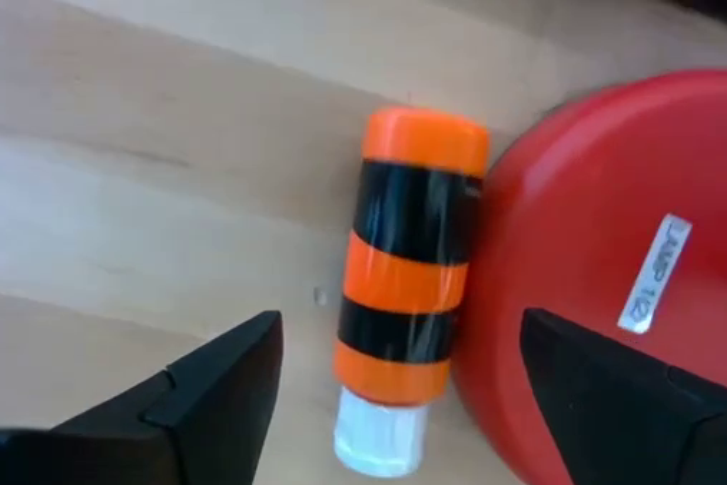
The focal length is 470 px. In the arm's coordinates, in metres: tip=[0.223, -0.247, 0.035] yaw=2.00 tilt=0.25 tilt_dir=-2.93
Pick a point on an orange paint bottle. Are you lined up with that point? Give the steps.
Orange paint bottle: at (405, 286)
Where the gripper would land: (407, 319)
Offset right in the image: about 0.000 m
Offset up in the image: about 0.009 m
Image right, in the arm's axes = (cos(yaw), sin(yaw)) = (cos(2.00), sin(2.00)) = (-0.416, 0.909)
Image up, in the arm's axes = (-sin(yaw), cos(yaw)) = (-0.909, -0.416)
Move = offset right * image right + offset up * image up = 0.000 * (-0.416, 0.909) + 0.009 * (-0.909, -0.416) = (-0.008, -0.004) m
Goal = tip + move = (0.223, -0.247) + (-0.008, -0.004) = (0.215, -0.251) m
Length of the move = sqrt((-0.008)^2 + (-0.004)^2) = 0.009 m
Lined up (within 0.02 m)? 0.009 < 0.02, so yes
